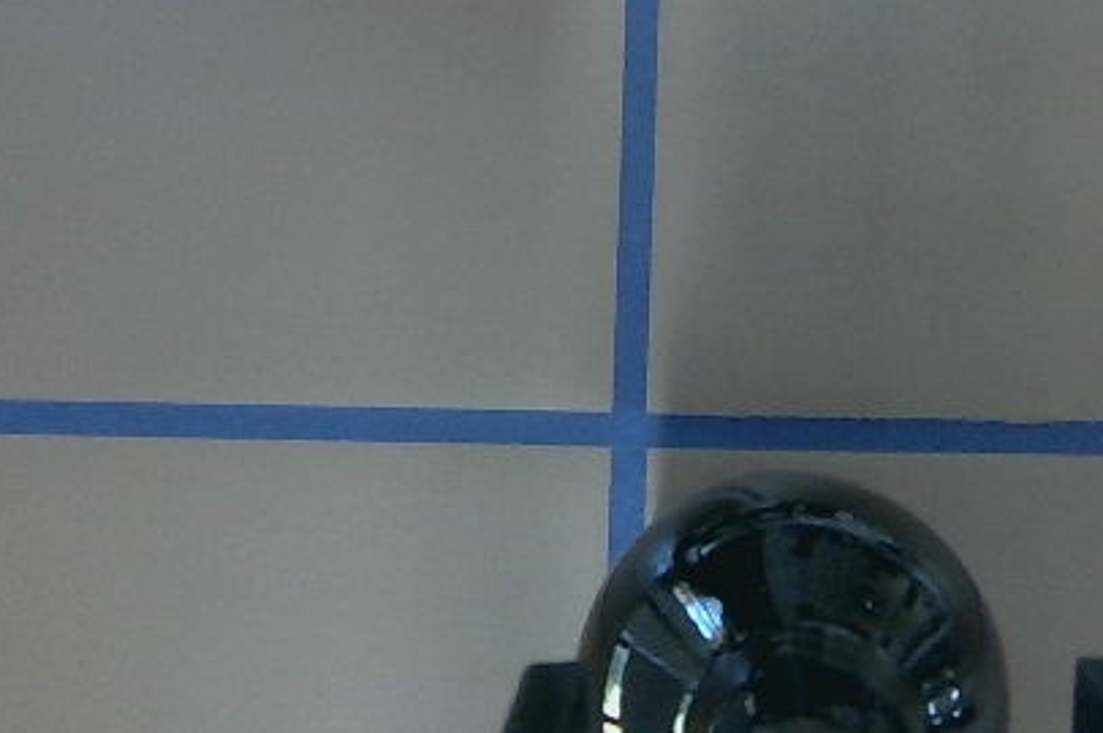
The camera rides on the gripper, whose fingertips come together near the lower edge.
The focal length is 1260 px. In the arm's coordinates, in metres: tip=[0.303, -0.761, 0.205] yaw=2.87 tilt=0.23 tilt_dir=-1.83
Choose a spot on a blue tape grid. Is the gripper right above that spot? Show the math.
Blue tape grid: at (628, 430)
Where the gripper would land: (827, 723)
Offset right in the picture ≈ -0.042 m
Offset up in the picture ≈ 0.038 m
Picture right, in the arm's axes = (cos(yaw), sin(yaw)) = (cos(2.87), sin(2.87)) = (-0.963, 0.268)
Picture up, in the arm's axes = (-sin(yaw), cos(yaw)) = (-0.268, -0.963)
Move = offset right * picture right + offset up * picture up = -0.042 * (-0.963, 0.268) + 0.038 * (-0.268, -0.963) = (0.030, -0.048) m
New position = tip + move = (0.303, -0.761) + (0.030, -0.048) = (0.333, -0.809) m
Length of the move = sqrt(0.030^2 + (-0.048)^2) = 0.057 m
Lined up (within 0.02 m)? 0.057 >= 0.02, so no
